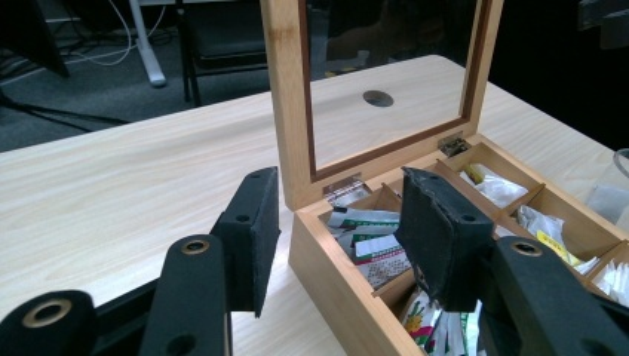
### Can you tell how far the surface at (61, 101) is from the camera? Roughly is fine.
approximately 55 inches

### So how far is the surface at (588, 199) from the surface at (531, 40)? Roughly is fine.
approximately 30 inches

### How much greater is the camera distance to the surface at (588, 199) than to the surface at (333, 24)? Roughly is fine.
approximately 5 inches

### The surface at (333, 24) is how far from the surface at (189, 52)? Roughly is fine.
approximately 39 inches

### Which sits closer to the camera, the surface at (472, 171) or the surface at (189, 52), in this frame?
the surface at (472, 171)

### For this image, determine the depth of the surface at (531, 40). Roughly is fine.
approximately 35 inches

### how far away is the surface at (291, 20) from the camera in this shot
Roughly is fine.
approximately 7 inches

